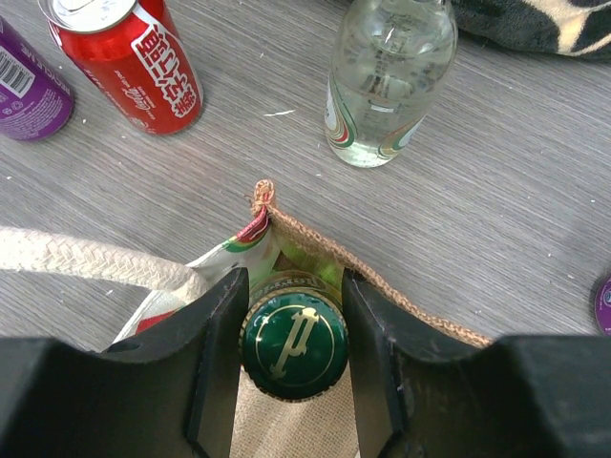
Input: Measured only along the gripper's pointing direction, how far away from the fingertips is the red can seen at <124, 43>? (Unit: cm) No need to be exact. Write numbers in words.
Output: twelve centimetres
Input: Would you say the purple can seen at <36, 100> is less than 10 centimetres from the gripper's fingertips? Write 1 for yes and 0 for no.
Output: 0
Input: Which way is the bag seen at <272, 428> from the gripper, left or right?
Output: left
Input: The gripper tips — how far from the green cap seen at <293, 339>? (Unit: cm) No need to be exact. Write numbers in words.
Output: four centimetres
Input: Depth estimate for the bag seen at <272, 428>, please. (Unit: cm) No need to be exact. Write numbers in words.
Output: twenty-five centimetres
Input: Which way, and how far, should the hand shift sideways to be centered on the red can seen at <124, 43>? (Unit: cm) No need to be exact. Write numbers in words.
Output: left nine centimetres
